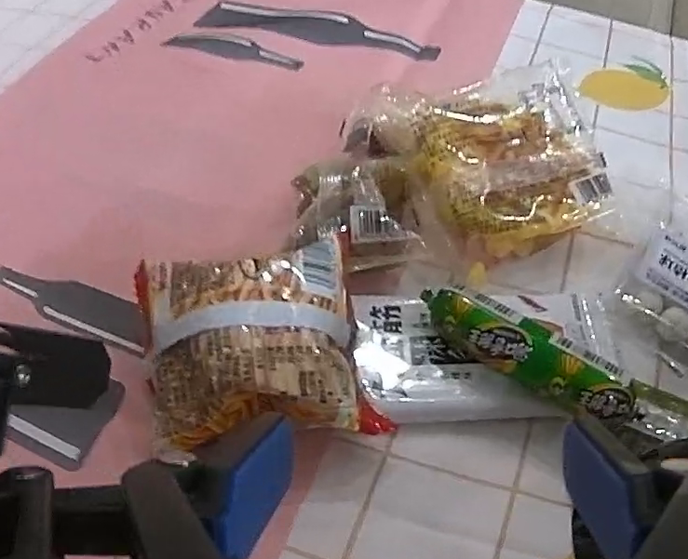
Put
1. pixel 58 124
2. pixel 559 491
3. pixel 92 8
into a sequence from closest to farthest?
pixel 559 491
pixel 58 124
pixel 92 8

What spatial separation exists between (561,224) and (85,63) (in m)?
0.326

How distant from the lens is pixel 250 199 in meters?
0.344

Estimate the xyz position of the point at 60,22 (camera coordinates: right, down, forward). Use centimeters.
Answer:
(-22.0, -19.1, 47.5)

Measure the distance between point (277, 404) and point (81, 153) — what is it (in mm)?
216

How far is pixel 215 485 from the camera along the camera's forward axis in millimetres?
96

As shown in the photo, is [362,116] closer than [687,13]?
Yes

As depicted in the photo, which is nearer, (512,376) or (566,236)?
(512,376)

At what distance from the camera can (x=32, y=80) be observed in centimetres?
42.2

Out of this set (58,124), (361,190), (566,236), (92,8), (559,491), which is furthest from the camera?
(92,8)

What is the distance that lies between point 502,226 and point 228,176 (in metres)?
0.145

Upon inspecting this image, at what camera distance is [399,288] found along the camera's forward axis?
303 millimetres

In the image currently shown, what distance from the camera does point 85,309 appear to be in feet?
0.976

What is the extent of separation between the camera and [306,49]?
1.438 ft

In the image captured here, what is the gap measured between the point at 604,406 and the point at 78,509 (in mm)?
198

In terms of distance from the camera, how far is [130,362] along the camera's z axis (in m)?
0.279

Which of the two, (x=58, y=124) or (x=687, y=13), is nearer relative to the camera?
(x=58, y=124)

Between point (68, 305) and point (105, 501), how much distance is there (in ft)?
0.755

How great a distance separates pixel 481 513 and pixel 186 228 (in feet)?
0.620

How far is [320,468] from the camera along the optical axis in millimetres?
250

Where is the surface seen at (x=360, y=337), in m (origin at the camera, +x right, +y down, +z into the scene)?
(0.006, 0.023, 0.277)

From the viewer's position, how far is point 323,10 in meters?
0.477

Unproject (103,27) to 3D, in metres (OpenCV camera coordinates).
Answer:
(-0.179, -0.180, 0.465)
